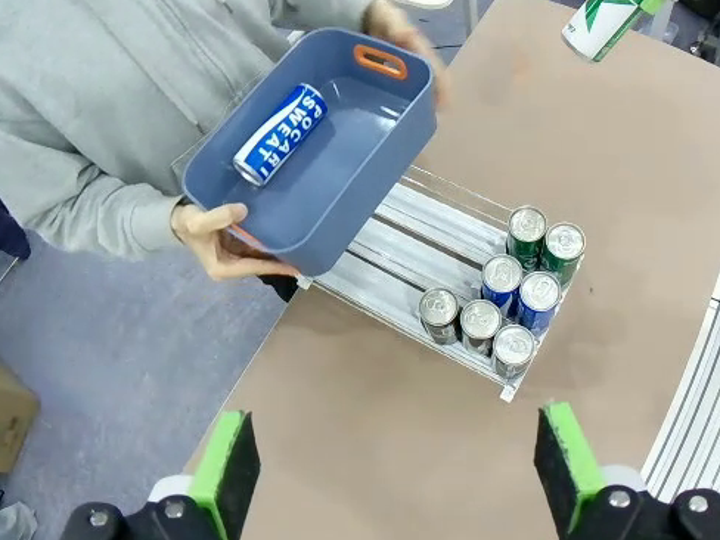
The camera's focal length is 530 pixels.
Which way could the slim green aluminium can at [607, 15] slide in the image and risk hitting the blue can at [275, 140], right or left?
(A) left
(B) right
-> A
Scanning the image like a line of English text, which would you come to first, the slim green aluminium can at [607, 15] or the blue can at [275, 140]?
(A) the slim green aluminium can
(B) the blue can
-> B
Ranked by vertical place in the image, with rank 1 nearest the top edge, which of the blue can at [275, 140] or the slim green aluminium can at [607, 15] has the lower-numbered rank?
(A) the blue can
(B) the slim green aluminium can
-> B
